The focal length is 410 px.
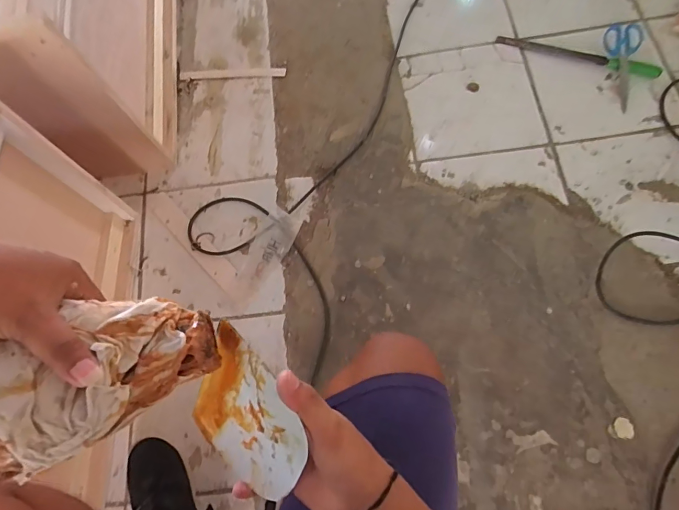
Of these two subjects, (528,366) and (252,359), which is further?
(528,366)

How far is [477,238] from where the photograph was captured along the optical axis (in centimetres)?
82.4

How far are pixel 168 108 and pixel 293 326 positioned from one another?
594mm

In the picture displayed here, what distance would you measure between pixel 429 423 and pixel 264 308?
43.5cm

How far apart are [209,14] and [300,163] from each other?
0.537 metres

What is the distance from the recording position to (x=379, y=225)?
33.42 inches

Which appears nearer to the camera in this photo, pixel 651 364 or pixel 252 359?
pixel 252 359

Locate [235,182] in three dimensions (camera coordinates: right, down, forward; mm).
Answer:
(-231, -161, 902)

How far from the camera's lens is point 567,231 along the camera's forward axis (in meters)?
0.837

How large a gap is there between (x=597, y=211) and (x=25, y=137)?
1.029 metres

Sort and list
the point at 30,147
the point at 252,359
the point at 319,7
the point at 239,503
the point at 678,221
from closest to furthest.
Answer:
the point at 252,359 < the point at 30,147 < the point at 239,503 < the point at 678,221 < the point at 319,7

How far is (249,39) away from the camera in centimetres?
104.5

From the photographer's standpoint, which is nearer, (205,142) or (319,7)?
(205,142)

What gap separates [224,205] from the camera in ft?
2.911

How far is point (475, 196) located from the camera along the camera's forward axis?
2.869 ft

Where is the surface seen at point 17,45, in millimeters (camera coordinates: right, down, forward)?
(-442, -288, 558)

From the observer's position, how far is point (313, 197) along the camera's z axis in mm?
889

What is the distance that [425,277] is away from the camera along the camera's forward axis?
0.804 meters

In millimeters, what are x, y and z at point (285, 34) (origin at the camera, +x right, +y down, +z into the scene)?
(-140, -570, 1049)

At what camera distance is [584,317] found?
76.1 cm

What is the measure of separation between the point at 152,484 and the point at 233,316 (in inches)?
11.95

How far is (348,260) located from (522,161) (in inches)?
17.64

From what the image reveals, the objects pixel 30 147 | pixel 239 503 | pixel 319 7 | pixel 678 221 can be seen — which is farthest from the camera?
pixel 319 7
